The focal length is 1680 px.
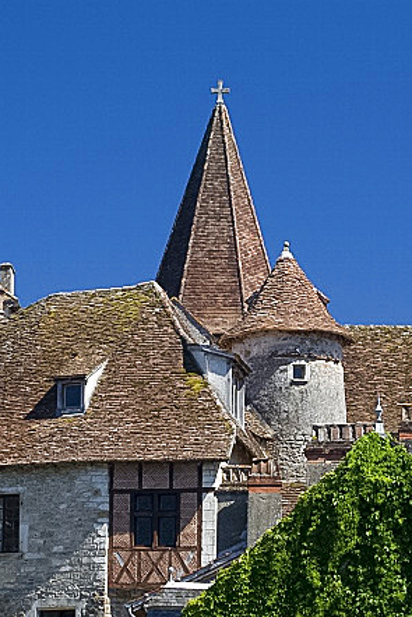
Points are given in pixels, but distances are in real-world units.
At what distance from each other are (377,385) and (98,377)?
911 centimetres

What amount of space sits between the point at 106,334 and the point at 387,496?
18484mm

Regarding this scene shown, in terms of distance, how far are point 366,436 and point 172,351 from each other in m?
17.0

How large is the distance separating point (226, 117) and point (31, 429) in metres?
18.2

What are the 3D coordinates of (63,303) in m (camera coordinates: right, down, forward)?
(-2.99, -0.10, 35.26)

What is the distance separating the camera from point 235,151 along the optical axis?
4703 centimetres

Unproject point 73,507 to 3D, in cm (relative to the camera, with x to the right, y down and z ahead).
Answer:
(-241, 362, 3052)

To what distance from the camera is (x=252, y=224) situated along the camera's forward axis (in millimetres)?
45883

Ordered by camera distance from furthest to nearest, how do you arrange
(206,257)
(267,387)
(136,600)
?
(206,257)
(267,387)
(136,600)

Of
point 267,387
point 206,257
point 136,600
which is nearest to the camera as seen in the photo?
point 136,600

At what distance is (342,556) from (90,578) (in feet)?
50.0

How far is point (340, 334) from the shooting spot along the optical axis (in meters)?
37.9

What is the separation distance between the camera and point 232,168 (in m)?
46.5

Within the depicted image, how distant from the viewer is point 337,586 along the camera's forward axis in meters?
15.4

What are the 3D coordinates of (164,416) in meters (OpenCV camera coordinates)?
(-0.78, 2.01, 31.13)

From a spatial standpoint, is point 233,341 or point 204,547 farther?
point 233,341

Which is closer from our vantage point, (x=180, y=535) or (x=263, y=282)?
(x=180, y=535)

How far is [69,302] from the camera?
116 ft

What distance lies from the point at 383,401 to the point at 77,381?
9.30 m

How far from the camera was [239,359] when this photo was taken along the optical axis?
34.4 metres

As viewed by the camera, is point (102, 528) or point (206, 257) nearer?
point (102, 528)

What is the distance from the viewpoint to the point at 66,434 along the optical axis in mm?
31206

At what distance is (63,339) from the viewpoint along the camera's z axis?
111 feet
